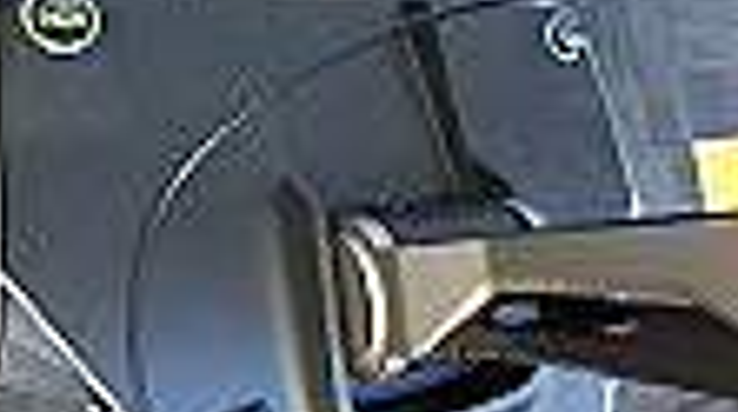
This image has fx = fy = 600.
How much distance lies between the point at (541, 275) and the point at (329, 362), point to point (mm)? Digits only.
203

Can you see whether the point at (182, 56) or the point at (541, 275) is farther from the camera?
point at (182, 56)

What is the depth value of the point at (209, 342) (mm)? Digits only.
446

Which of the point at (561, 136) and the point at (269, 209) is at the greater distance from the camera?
point at (561, 136)

